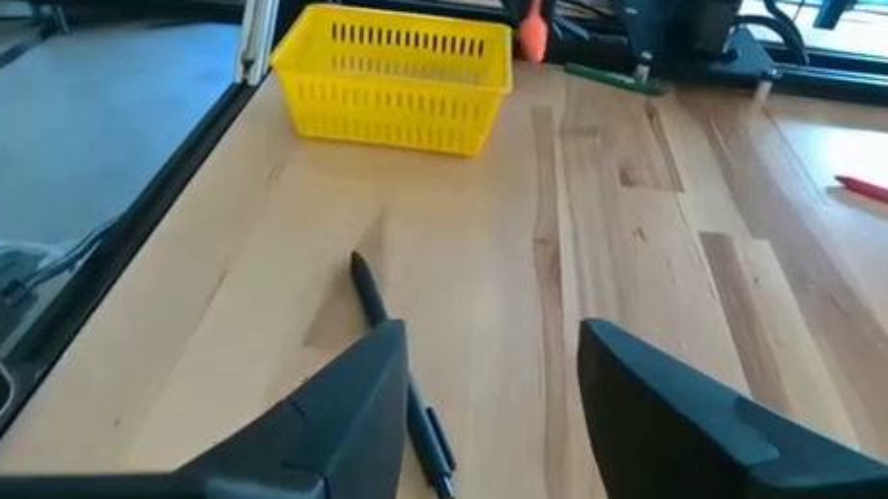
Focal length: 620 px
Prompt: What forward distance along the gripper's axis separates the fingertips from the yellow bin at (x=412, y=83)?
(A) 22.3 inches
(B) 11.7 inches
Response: (B) 11.7 inches

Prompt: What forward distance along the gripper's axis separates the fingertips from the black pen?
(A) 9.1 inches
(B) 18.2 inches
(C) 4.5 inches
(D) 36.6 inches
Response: (C) 4.5 inches

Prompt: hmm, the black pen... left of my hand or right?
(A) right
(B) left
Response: (B) left

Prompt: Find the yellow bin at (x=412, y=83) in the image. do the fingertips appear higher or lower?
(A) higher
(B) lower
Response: (B) lower

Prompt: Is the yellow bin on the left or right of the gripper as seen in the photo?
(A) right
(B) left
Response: (B) left

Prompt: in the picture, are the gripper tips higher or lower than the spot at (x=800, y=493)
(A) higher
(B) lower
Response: (A) higher

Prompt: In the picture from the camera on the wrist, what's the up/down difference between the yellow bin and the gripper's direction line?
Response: up: 0.4 inches

